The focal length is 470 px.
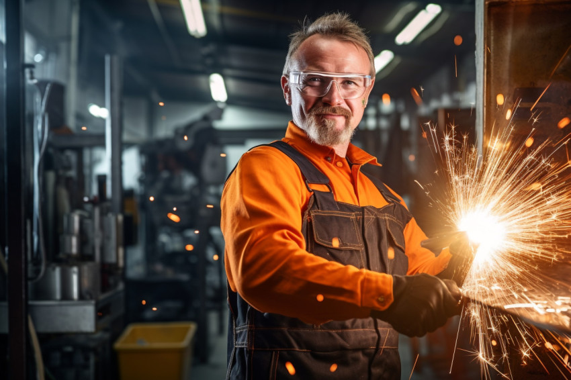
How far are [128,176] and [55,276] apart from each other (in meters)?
7.93

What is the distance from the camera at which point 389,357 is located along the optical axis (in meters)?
1.55

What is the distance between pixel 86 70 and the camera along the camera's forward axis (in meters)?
6.84

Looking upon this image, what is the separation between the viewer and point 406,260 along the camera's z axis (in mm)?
1654

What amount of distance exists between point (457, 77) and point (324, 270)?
6194 millimetres

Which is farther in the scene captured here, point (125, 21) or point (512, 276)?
point (125, 21)

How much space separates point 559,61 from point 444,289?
99 cm

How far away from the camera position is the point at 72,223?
2.82 metres

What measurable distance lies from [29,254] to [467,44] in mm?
5468

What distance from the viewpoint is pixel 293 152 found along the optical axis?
5.03 ft

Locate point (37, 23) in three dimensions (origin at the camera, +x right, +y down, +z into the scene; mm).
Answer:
(-2690, -1814, 5125)

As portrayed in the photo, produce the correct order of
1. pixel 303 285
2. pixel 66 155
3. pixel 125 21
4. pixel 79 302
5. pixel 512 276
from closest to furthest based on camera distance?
pixel 303 285
pixel 512 276
pixel 79 302
pixel 66 155
pixel 125 21

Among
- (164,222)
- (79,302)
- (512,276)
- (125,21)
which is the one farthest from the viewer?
(125,21)

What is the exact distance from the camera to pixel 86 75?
689 cm

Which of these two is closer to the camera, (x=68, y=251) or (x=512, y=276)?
(x=512, y=276)

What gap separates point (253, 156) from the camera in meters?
1.42

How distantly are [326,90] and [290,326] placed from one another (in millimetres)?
799

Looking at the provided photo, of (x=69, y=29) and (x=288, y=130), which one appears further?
(x=69, y=29)

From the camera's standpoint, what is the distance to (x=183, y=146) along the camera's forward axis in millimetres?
4980

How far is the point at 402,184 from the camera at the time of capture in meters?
5.00

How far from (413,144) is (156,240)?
167 inches

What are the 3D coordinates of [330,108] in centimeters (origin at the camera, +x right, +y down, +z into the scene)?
(16, -28, 164)

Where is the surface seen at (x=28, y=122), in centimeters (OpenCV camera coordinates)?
(-188, -49, 345)
